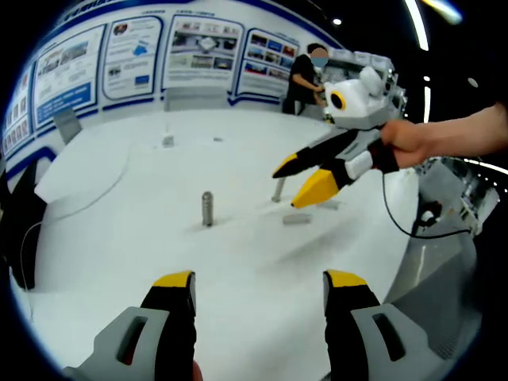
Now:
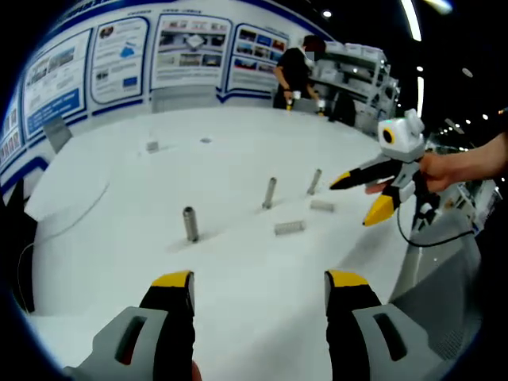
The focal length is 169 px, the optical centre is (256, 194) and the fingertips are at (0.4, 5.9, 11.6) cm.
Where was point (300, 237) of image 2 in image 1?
[307, 229]
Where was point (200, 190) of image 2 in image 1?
[213, 182]
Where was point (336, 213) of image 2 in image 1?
[340, 210]
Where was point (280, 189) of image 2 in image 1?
[288, 186]
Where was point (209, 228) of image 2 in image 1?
[223, 215]
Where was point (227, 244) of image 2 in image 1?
[239, 230]
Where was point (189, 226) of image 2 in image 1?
[206, 210]
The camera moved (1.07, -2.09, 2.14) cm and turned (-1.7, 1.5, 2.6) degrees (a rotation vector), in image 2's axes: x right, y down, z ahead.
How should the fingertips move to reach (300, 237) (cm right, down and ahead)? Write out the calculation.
Match in image 1: (307, 229)
Lens distortion: small
With the camera's turn undone = (307, 229) rotated by (1.7, -1.5, -2.6) degrees = (303, 221)
Disparity in y = 221 - 237 = -16 px
Pixels from centre = 221 - 194 = 27 px
Depth = (focal length × move down - pixels from centre × move ahead) / disparity = (169 × (-2.09) - 27 × 2.14) / (-16) = (-353.21 - 57.78) / (-16) = -410.99 / (-16) = 25.7 cm
Right of the camera ≈ 7.0 cm
Down from the camera ≈ 6.9 cm
Offset = (right, down, depth) - fingertips = (7.0, 6.9, 25.7) - (0.4, 5.9, 11.6) = (6.6, 1.0, 14.1) cm
If I closed now, would that point be between the fingertips? no
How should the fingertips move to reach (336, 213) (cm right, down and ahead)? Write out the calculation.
Match in image 1: (340, 210)
Lens distortion: small
With the camera's turn undone = (340, 210) rotated by (1.7, -1.5, -2.6) degrees = (335, 201)
Disparity in y = 201 - 213 = -12 px
Pixels from centre = 201 - 194 = 7 px
Depth = (focal length × move down - pixels from centre × move ahead) / disparity = (169 × (-2.09) - 7 × 2.14) / (-12) = (-353.21 - 14.98) / (-12) = -368.19 / (-12) = 30.7 cm
Right of the camera ≈ 15.9 cm
Down from the camera ≈ 3.9 cm
Offset = (right, down, depth) - fingertips = (15.9, 3.9, 30.7) - (0.4, 5.9, 11.6) = (15.5, -2.0, 19.1) cm
If I closed now, would that point be between the fingertips? no
